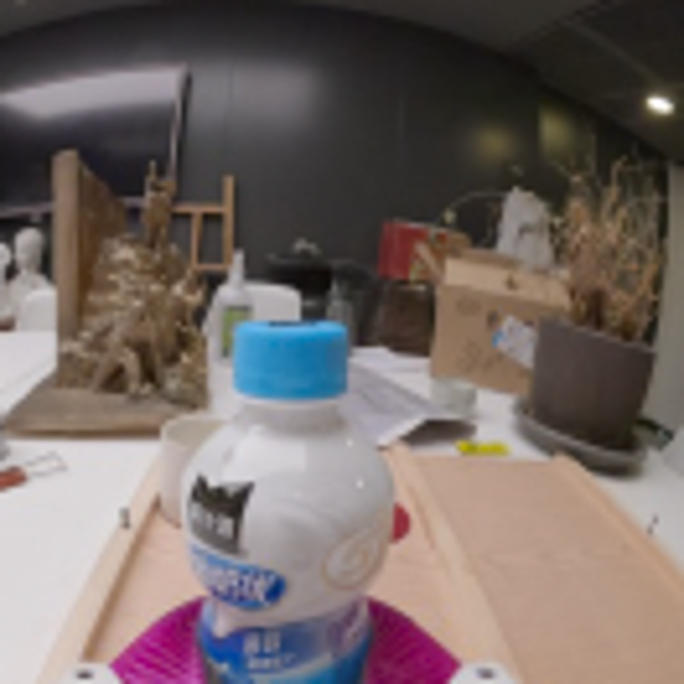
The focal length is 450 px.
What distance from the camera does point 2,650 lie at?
6.87 inches

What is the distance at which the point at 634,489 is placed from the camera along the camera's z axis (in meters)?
0.566

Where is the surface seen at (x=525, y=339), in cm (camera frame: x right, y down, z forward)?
(41.1, -2.0, 95.7)

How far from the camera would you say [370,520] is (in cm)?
9.4

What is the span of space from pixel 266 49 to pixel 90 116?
110.4 cm

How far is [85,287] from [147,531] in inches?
17.66

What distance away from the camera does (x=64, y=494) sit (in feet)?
1.220

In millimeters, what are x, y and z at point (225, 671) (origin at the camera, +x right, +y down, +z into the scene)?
(-29, 85, 93)

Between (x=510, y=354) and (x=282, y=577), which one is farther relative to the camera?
(x=510, y=354)

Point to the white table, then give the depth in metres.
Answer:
(18, 577), 0.245 metres

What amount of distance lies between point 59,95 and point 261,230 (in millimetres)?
1576

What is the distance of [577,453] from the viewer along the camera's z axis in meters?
0.617

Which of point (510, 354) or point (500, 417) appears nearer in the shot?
point (500, 417)

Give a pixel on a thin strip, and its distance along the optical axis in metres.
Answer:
(95, 588), 0.242 metres

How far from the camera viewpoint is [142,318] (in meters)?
0.575

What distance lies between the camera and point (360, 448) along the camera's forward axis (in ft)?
0.335

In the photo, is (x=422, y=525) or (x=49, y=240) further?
(x=49, y=240)

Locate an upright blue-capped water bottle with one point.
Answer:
(287, 551)

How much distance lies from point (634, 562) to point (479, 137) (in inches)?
114.00

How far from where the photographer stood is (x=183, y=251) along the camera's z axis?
2432mm
